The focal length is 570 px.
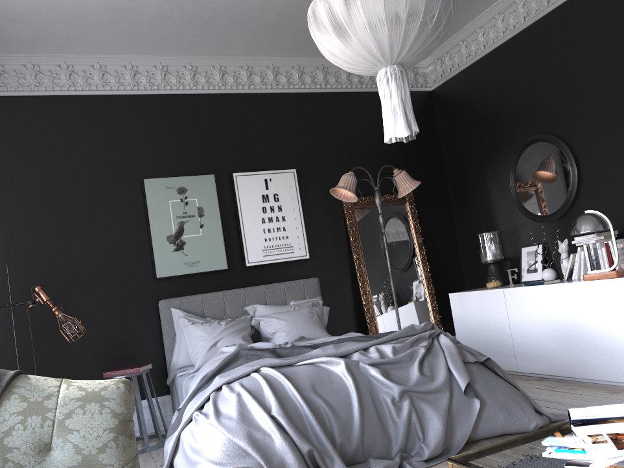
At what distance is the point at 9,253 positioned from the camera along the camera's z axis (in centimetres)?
549

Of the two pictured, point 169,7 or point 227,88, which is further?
point 227,88

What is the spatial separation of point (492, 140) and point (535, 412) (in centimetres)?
369

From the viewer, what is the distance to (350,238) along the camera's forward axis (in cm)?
682

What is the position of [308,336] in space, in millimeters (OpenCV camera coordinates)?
(-38, 1006, 5638)

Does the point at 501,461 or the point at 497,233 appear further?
the point at 497,233

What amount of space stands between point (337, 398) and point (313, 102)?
4299mm

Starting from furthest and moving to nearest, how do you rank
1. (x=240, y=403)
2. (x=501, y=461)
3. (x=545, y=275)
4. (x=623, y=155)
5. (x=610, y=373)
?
(x=545, y=275) → (x=623, y=155) → (x=610, y=373) → (x=240, y=403) → (x=501, y=461)

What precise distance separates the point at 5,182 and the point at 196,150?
193 centimetres

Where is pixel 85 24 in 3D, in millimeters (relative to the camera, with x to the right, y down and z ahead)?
(-2106, -1939, 5352)

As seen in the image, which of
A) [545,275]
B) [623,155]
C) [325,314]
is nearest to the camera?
[623,155]

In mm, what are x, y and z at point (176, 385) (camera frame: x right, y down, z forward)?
(-1277, 1427, 5372)

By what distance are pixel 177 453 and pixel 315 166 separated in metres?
4.02

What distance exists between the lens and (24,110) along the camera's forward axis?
5737 millimetres

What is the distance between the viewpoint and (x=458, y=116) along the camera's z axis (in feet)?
23.7

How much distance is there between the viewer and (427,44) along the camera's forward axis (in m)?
2.94

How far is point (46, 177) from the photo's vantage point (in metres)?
5.72

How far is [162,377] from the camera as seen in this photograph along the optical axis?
5.85m

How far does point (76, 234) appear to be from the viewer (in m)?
5.75

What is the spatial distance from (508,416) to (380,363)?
0.91 meters

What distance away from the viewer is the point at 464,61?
6.96 m

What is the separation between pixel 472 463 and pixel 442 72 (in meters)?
6.34

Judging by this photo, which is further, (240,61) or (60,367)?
(240,61)
